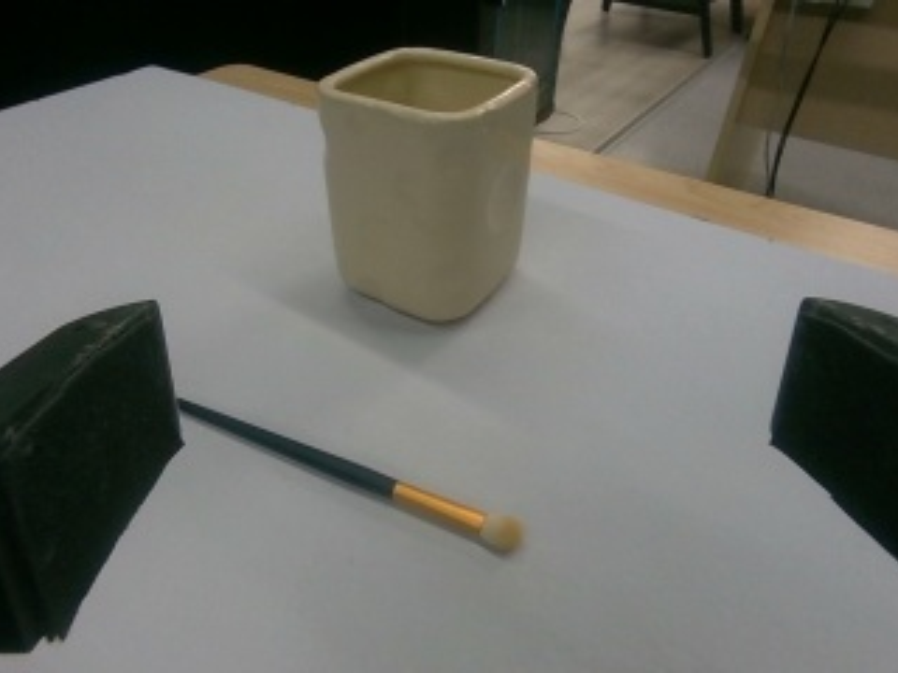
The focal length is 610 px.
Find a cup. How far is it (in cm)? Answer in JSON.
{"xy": [427, 175], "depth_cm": 25.1}
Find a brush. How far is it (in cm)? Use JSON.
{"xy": [349, 472], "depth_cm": 23.5}
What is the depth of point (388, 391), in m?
0.275
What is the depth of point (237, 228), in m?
0.385
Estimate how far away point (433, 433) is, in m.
0.256
